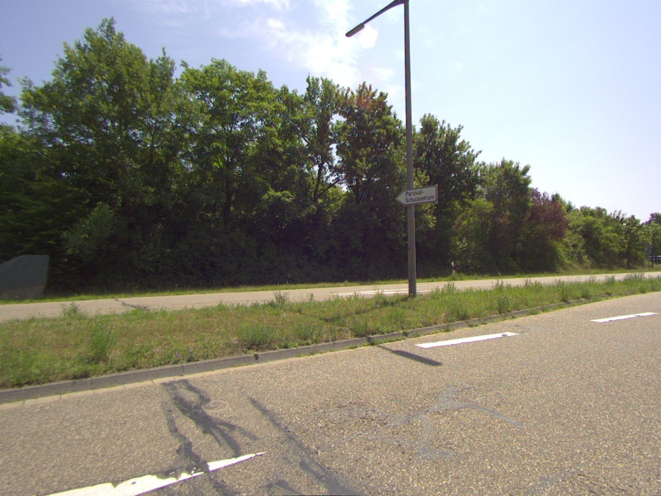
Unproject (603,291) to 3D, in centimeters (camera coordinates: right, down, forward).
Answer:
(980, 149, 1482)

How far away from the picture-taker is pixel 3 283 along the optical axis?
1386cm

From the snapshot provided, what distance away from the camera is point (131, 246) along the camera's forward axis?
21090 millimetres

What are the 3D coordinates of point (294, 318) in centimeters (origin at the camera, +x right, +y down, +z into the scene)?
(-69, 130, 772)

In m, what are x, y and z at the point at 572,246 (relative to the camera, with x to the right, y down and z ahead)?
(27.60, -0.12, 47.09)

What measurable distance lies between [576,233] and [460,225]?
70.7 feet

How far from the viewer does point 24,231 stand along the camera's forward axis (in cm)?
1789

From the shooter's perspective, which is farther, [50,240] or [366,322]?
[50,240]

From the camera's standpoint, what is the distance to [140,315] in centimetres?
795

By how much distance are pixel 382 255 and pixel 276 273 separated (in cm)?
852

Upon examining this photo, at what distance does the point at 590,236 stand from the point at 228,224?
46350mm

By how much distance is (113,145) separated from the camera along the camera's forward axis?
59.7ft

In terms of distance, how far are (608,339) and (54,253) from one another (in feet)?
68.9

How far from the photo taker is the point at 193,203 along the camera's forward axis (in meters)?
24.2

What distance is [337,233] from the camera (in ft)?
92.1

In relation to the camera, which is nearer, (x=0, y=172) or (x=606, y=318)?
(x=606, y=318)

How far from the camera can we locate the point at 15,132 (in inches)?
705

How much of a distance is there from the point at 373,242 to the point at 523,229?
62.7 ft

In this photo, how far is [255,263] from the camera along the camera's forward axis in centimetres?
2307

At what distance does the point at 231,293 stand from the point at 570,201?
61.4 meters

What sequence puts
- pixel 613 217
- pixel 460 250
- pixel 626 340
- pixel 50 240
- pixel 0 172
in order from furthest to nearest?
pixel 613 217, pixel 460 250, pixel 0 172, pixel 50 240, pixel 626 340

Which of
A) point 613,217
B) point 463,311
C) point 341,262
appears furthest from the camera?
point 613,217

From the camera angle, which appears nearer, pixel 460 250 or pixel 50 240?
pixel 50 240
